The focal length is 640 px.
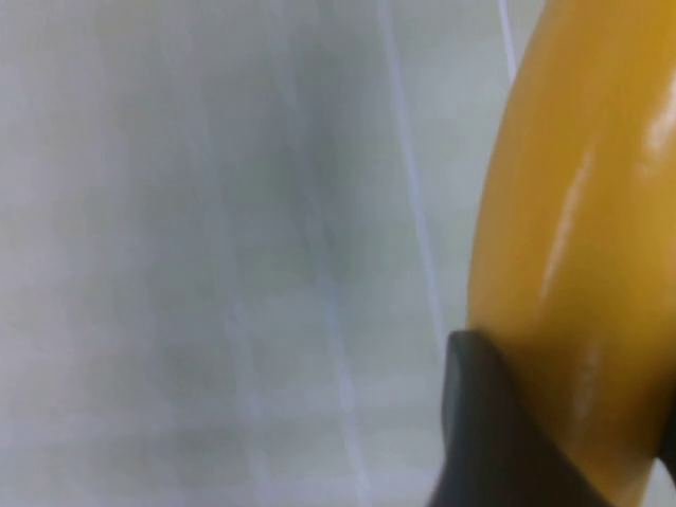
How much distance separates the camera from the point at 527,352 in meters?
0.10

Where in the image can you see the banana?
(576, 234)

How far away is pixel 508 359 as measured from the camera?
0.10m

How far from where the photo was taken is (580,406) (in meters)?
0.10

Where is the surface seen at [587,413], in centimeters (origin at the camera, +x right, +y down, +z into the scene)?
(3.9, 2.5, 10.0)

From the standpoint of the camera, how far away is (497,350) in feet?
0.35

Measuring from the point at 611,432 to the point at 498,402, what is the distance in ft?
0.09

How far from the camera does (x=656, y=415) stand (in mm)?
106

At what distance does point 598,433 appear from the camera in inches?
4.01

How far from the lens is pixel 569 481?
6.8cm

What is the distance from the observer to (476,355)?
0.330 ft

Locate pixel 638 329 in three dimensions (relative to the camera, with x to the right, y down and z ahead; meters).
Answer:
(0.045, 0.011, 0.097)
